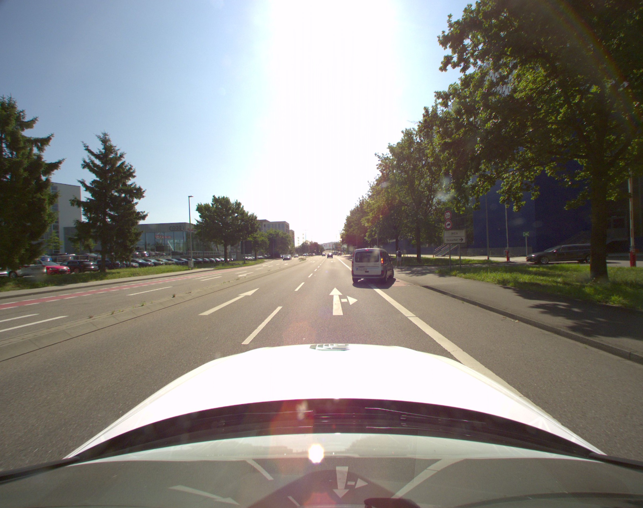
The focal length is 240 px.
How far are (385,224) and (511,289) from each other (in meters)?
22.6

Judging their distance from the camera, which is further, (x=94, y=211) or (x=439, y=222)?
(x=439, y=222)

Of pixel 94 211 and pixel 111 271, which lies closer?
pixel 94 211

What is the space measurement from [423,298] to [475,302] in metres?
1.48

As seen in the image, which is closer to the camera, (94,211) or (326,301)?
(326,301)

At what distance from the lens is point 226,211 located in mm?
45998

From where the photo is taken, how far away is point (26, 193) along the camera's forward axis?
15.0m

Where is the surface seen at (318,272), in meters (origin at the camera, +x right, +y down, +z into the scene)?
(-0.64, 1.62, 20.01)

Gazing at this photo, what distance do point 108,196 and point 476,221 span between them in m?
49.2

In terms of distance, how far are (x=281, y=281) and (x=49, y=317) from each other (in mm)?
8788

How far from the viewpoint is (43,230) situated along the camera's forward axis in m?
16.3

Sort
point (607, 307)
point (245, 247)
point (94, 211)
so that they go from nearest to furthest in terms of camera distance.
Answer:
point (607, 307), point (94, 211), point (245, 247)

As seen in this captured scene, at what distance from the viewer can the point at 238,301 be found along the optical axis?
7.73 metres

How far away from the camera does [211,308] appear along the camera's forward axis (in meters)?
6.90

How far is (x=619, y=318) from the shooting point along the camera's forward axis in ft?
15.2

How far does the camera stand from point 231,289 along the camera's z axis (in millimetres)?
10514

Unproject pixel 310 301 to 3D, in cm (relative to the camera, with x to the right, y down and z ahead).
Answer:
(-49, 156, 770)

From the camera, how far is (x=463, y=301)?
23.9 ft

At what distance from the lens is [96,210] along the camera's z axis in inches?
869

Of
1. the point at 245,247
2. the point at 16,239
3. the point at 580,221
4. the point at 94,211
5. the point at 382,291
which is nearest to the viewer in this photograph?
the point at 382,291

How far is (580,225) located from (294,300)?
37.4m

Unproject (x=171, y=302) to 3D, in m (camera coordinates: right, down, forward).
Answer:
(-4.78, 1.53, 7.43)

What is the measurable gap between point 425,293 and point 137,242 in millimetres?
28472
